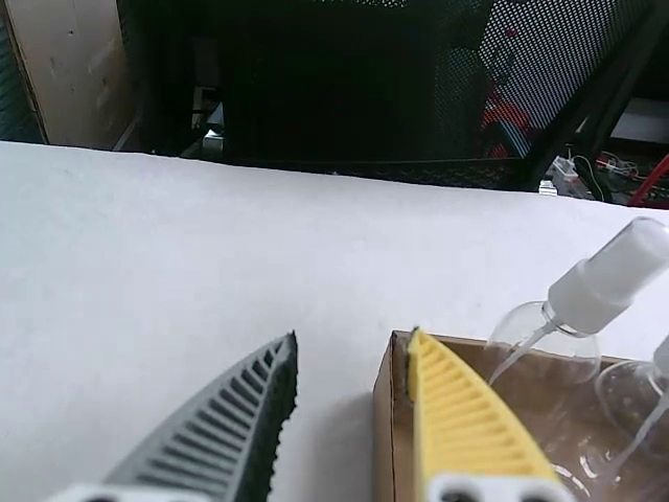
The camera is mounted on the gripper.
In this picture, how far from the camera is pixel 139,352?
Answer: 276 millimetres
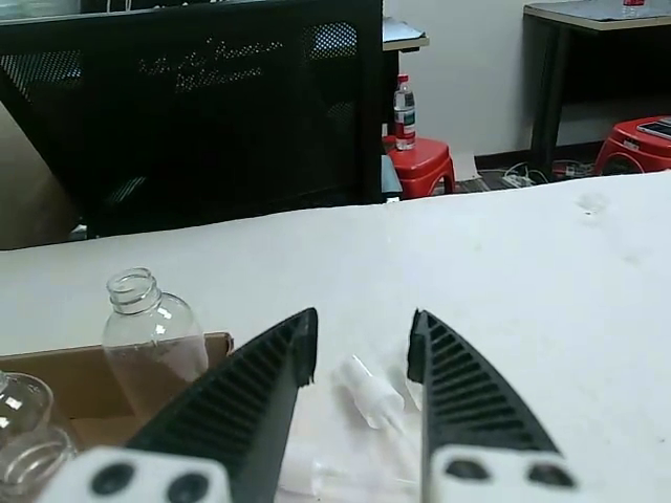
In this picture, how far from the camera is the bottle at 153,344?
Answer: 205 millimetres
